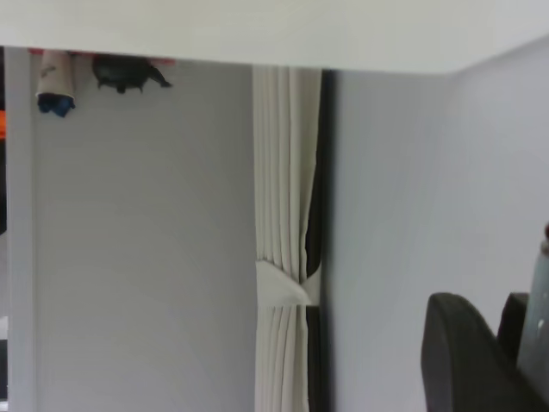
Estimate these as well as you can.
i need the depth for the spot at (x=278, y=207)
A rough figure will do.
around 4 feet
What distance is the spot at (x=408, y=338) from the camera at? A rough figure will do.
around 3 feet
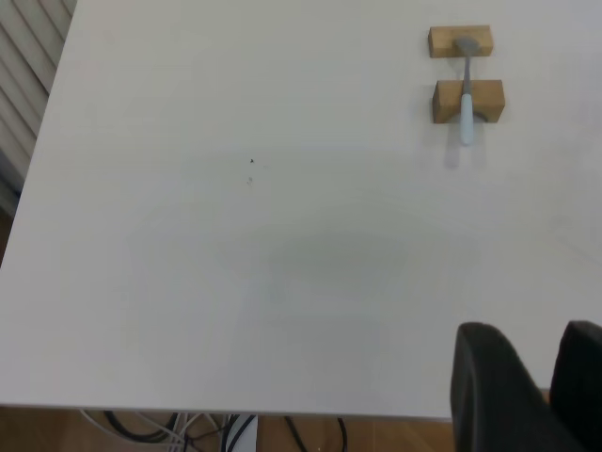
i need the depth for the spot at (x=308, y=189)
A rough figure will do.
around 2 feet
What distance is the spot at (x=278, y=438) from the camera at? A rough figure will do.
around 3 feet
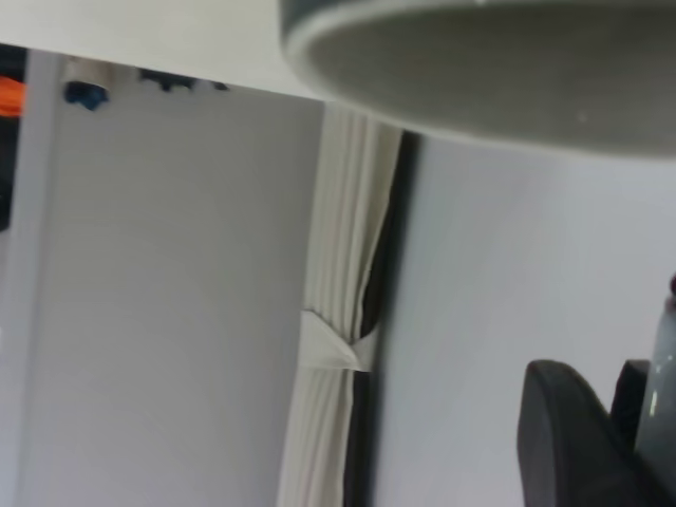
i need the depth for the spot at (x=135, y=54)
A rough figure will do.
around 2 feet
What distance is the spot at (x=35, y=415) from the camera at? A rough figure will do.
around 5 feet
